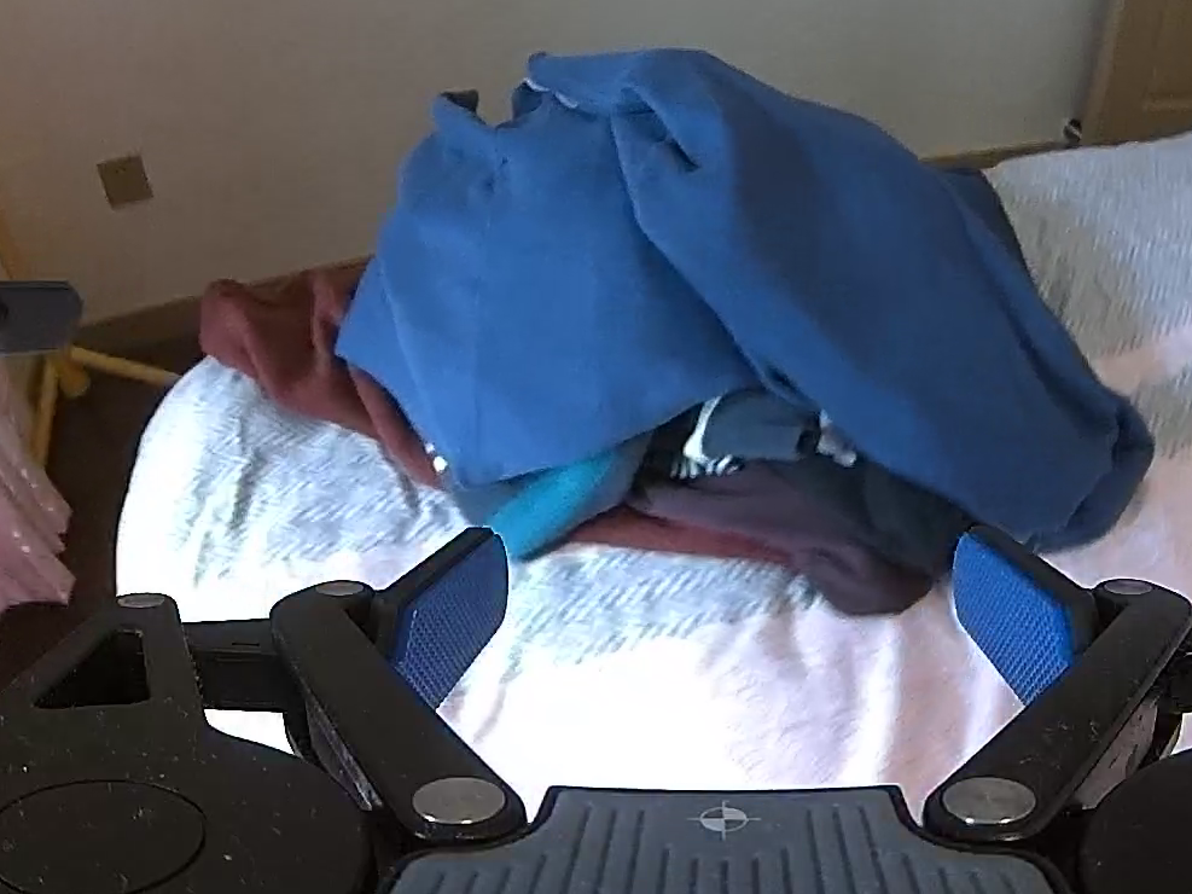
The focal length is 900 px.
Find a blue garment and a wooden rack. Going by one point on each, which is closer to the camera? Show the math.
Blue garment: pixel (667, 232), depth ≈ 46.9 cm
Wooden rack: pixel (63, 373), depth ≈ 123.9 cm
Comparison: 46.9 < 123.9
Closer to the camera: blue garment
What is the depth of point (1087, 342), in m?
0.63
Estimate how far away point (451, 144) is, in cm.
58.0
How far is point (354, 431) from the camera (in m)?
0.56
